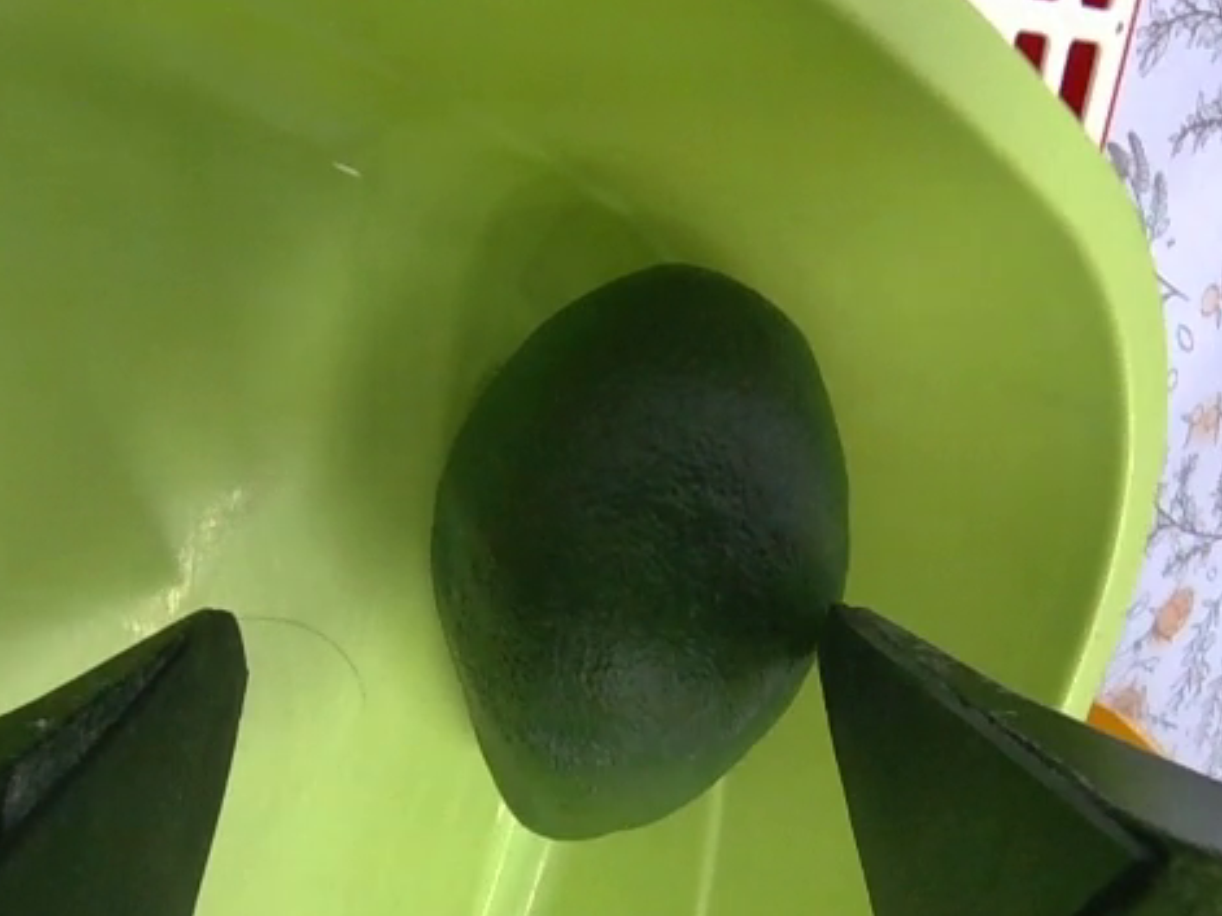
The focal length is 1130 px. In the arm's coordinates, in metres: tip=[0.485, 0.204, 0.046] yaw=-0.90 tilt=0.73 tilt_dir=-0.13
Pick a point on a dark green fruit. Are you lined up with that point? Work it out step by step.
Dark green fruit: at (642, 546)
Spot straight below the gripper: (528, 625)
Offset right in the picture ≈ 0.009 m
Offset up in the picture ≈ 0.015 m
Picture right, in the arm's axes = (cos(yaw), sin(yaw)) = (cos(-0.90), sin(-0.90)) = (0.622, -0.783)
Picture up, in the arm's axes = (-sin(yaw), cos(yaw)) = (0.783, 0.622)
Move = offset right · picture right + offset up · picture up = 0.009 · (0.622, -0.783) + 0.015 · (0.783, 0.622) = (0.017, 0.002) m
Goal = tip + move = (0.485, 0.204) + (0.017, 0.002) = (0.502, 0.206) m
Length of the move = √(0.017² + 0.002²) = 0.017 m
Lined up (within 0.02 m)? 0.017 < 0.02, so yes
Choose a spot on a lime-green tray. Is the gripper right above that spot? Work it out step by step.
Lime-green tray: at (24, 195)
Spot straight below the gripper: (528, 625)
Offset right in the picture ≈ -0.048 m
Offset up in the picture ≈ 0.056 m
Picture right, in the arm's axes = (cos(yaw), sin(yaw)) = (cos(-0.90), sin(-0.90)) = (0.622, -0.783)
Picture up, in the arm's axes = (-sin(yaw), cos(yaw)) = (0.783, 0.622)
Move = offset right · picture right + offset up · picture up = -0.048 · (0.622, -0.783) + 0.056 · (0.783, 0.622) = (0.014, 0.072) m
Goal = tip + move = (0.485, 0.204) + (0.014, 0.072) = (0.499, 0.276) m
Length of the move = √(0.014² + 0.072²) = 0.073 m
Lined up (within 0.02 m)? 0.073 ≥ 0.02, so no
